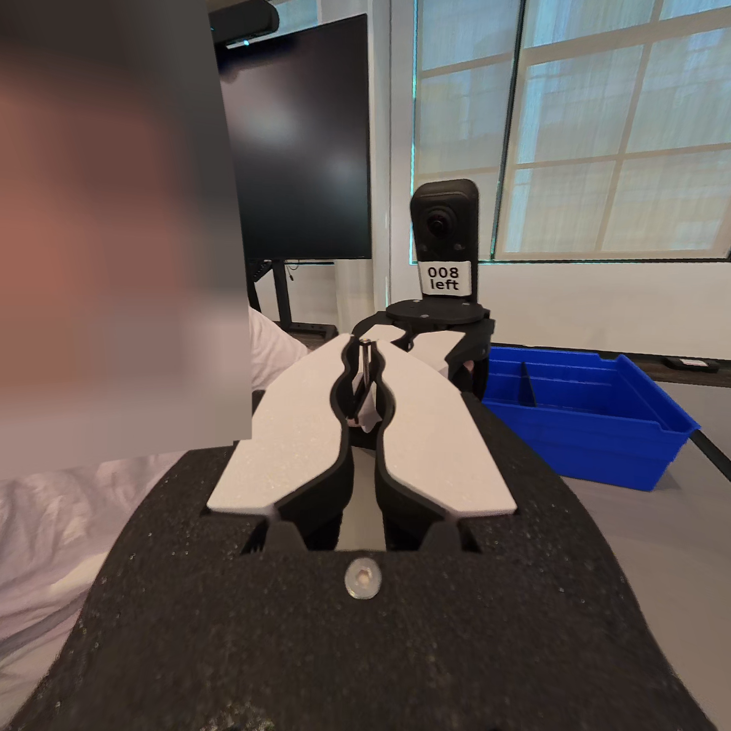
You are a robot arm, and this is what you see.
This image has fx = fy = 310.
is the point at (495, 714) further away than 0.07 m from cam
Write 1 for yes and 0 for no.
0
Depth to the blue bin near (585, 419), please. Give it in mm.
About 350 mm
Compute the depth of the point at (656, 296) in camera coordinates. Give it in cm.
About 227.4 cm
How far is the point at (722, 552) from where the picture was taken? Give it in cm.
About 30.0 cm
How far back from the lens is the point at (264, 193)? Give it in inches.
About 65.0 in
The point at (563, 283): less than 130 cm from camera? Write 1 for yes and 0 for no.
0
